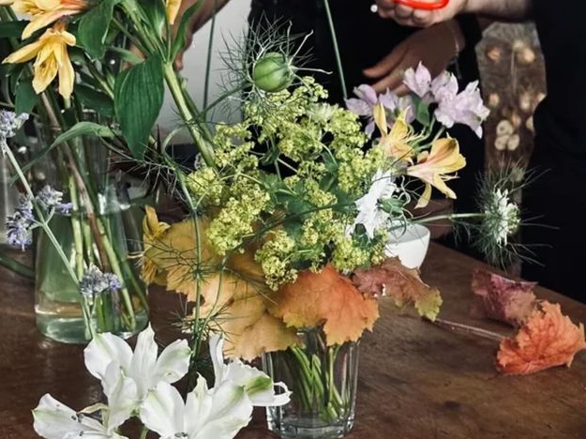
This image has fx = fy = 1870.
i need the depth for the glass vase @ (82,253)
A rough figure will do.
Looks like 69 inches.
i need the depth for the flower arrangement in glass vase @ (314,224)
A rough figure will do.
Looks like 58 inches.
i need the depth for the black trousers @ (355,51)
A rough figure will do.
Looks like 103 inches.
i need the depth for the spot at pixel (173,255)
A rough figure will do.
Looks like 61 inches.
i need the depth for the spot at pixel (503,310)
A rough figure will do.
Looks like 73 inches.
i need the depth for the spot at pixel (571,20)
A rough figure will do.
Looks like 93 inches.
